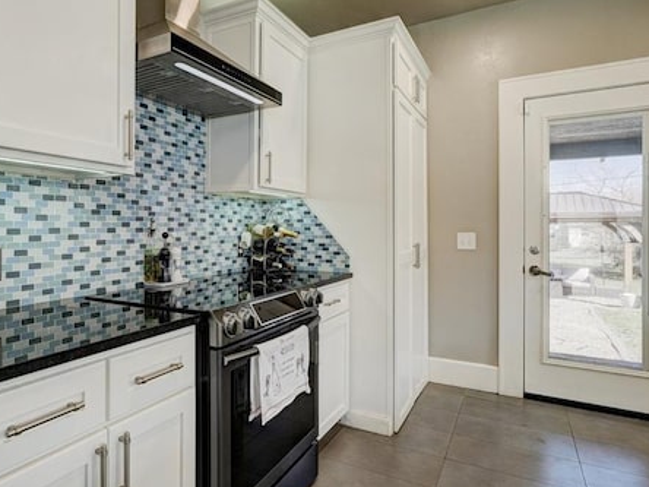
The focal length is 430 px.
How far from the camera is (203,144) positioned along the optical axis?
2340 millimetres

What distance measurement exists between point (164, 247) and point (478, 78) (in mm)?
2651

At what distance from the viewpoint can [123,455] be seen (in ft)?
3.83

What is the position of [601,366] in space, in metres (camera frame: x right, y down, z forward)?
(1.82, 0.81, 3.10)

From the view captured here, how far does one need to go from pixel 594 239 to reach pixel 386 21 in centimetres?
199

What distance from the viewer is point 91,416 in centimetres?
108

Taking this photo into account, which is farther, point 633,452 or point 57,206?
point 633,452

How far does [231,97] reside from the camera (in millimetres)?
2000

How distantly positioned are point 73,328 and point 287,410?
3.23 feet

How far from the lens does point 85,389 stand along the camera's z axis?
106cm

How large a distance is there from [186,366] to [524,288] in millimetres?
2633

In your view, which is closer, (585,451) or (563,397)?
(585,451)

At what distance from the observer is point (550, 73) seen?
314cm

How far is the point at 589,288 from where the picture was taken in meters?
3.11

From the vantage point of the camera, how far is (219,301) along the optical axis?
160cm

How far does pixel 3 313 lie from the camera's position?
4.38ft

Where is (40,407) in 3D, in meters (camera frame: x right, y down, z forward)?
(-0.66, 0.38, 0.95)

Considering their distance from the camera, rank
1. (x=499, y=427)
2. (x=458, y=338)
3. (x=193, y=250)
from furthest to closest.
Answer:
(x=458, y=338) > (x=499, y=427) > (x=193, y=250)

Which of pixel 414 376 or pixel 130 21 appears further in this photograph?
pixel 414 376

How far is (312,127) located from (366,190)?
55 cm

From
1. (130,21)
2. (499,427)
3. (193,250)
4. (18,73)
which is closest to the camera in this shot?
(18,73)

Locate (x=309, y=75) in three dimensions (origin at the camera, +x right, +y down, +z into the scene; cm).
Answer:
(-11, -109, 275)

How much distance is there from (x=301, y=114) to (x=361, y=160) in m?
0.48
